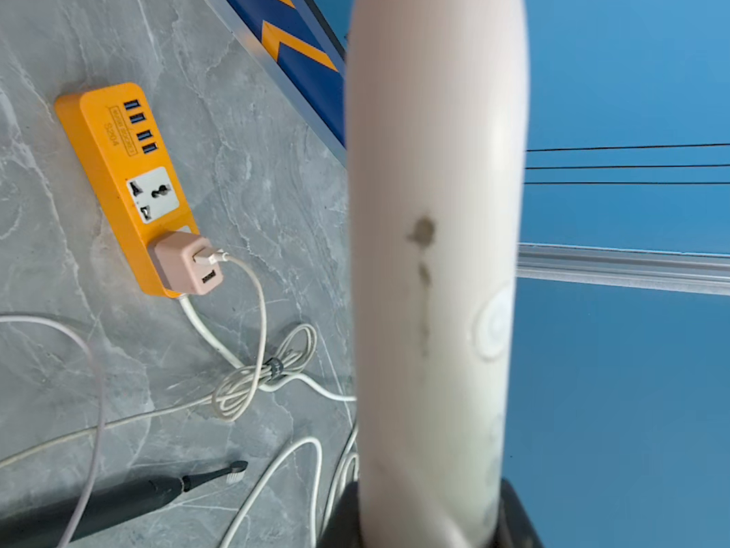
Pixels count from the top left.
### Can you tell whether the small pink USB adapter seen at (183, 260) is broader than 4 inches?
Nope

